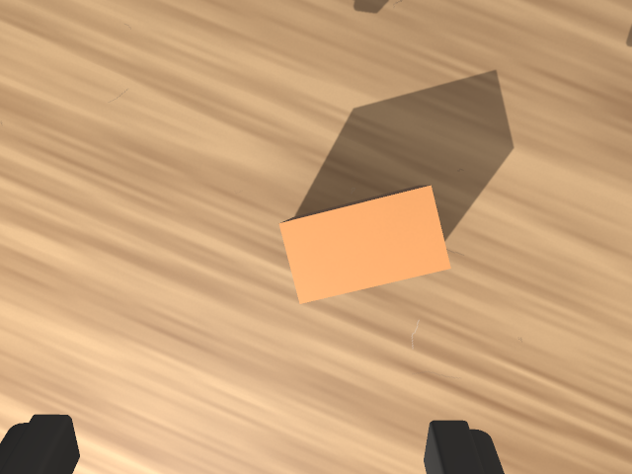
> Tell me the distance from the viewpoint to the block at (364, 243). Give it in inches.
7.1
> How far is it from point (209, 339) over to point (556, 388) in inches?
5.3
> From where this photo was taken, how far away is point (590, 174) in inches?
8.2
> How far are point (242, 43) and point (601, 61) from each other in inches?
5.2
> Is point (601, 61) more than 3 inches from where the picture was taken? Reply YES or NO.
YES
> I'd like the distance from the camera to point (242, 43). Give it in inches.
8.5
